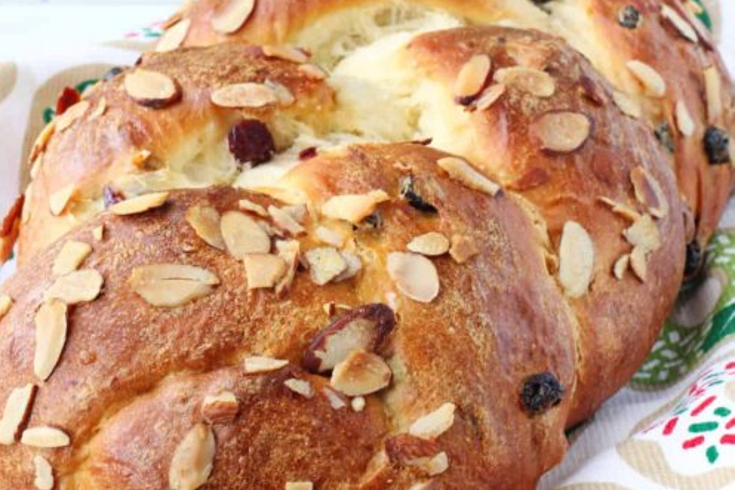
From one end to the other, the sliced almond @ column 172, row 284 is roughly 0.021 m.
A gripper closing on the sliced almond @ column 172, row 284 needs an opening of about 0.010 m.
